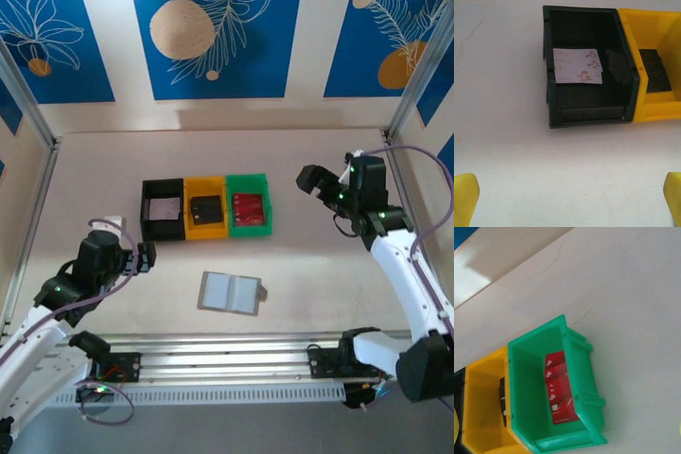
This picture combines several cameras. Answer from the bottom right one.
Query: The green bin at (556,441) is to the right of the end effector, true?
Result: no
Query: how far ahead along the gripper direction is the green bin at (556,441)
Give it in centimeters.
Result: Around 14.6 cm forward.
